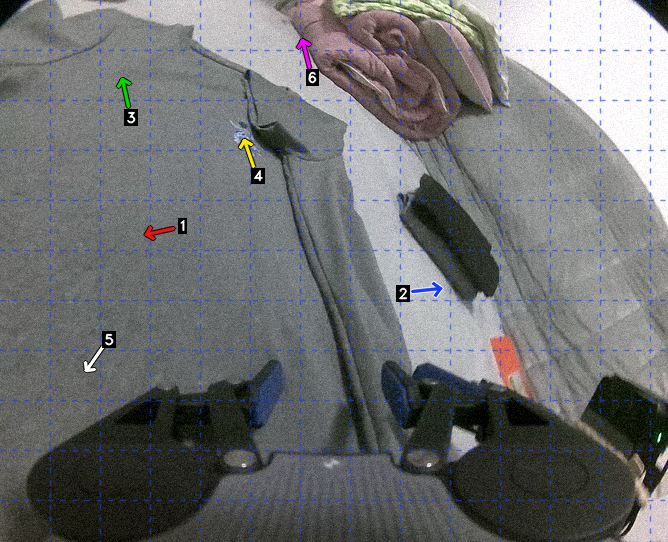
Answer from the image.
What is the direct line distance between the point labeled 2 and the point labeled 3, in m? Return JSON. {"result_m": 0.459}
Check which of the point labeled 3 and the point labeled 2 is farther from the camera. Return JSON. {"result": "point labeled 2"}
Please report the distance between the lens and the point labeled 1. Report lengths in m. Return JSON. {"result_m": 0.136}
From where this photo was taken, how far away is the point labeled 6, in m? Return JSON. {"result_m": 0.749}
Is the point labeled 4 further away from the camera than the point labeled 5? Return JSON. {"result": true}
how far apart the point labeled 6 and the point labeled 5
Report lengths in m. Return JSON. {"result_m": 1.071}
